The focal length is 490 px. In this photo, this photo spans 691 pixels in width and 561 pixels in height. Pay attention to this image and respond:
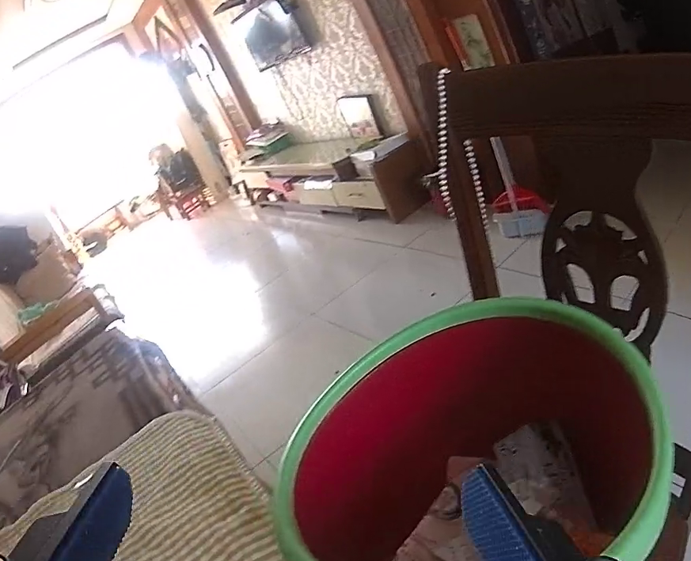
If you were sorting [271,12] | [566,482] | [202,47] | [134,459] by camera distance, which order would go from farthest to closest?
[202,47]
[271,12]
[134,459]
[566,482]

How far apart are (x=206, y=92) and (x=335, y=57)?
6.961 feet

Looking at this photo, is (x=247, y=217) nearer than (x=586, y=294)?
No

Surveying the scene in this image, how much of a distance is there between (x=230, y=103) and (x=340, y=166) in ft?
6.11

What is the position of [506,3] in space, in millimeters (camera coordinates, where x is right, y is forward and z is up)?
(740, 1848, 1253)

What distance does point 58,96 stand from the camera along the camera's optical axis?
4323 millimetres

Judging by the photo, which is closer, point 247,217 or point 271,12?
point 271,12

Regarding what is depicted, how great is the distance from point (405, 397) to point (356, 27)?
2.66 metres

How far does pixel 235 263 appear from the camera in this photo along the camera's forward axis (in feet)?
10.50

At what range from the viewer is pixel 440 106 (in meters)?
0.56

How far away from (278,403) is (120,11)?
4627 mm

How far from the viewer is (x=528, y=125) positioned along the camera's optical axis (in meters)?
0.49

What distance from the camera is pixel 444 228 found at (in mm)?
2434

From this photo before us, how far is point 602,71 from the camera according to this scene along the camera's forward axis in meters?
0.40

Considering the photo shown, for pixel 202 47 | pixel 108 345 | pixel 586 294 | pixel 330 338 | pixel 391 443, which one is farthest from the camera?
pixel 202 47

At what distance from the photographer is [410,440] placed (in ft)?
1.24

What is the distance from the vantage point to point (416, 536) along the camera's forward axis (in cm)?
30.1

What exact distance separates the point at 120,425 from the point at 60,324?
1791 millimetres

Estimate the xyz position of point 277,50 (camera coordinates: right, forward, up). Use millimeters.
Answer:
(-433, 3119, 1621)

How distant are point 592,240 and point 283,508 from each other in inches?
17.01

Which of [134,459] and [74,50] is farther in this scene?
[74,50]

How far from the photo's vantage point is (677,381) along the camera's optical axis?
109.6 cm

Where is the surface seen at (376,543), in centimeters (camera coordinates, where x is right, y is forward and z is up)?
(2.7, 32.6, -19.4)
